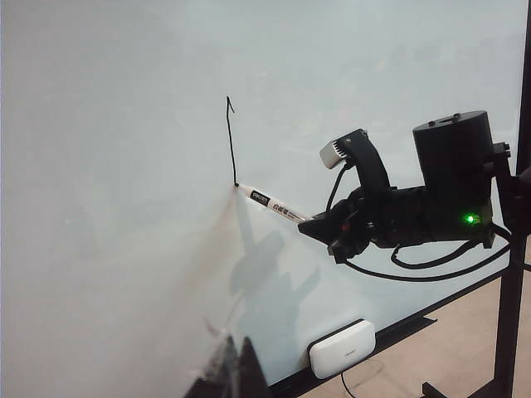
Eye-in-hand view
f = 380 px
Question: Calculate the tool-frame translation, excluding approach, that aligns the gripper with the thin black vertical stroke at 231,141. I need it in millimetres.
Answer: 49 millimetres to the left and 92 millimetres down.

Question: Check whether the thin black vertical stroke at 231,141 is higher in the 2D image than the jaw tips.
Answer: Yes.

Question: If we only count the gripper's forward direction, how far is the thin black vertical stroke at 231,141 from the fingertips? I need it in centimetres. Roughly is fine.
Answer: 40 centimetres.

